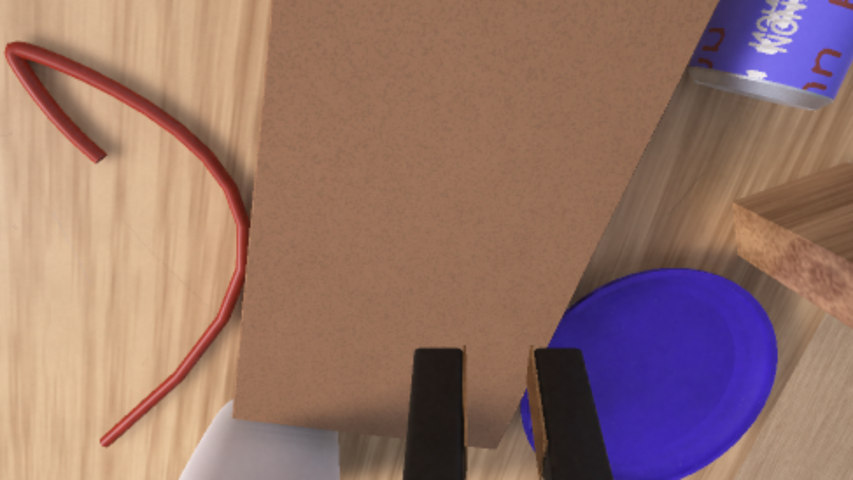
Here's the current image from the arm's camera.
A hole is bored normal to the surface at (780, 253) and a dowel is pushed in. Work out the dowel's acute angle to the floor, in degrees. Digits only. 0
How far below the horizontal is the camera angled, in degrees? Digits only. 68
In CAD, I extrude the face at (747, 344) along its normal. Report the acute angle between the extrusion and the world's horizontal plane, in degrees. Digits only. 67
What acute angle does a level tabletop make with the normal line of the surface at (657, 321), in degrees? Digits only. 90
